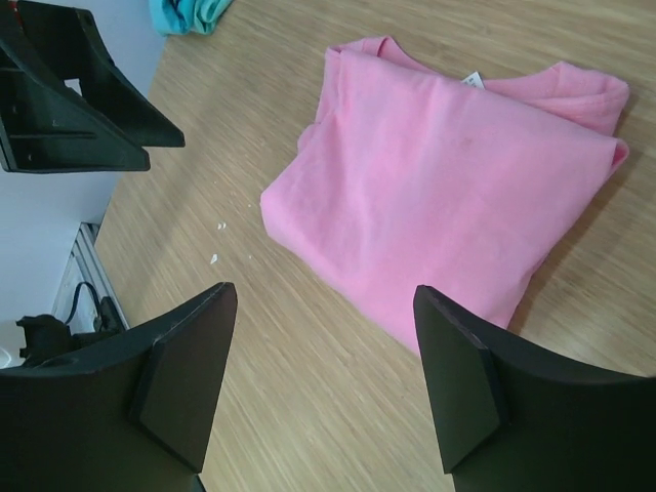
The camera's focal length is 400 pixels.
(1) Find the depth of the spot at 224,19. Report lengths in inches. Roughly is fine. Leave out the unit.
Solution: 21
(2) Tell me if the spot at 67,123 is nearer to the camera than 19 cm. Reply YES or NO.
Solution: NO
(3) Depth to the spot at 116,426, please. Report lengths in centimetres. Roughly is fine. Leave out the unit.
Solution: 7
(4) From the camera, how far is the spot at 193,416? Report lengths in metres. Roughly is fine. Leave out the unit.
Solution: 0.10
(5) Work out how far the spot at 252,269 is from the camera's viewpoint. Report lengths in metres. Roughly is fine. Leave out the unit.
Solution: 0.45
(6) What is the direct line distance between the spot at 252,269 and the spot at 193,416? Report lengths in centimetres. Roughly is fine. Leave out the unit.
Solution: 35
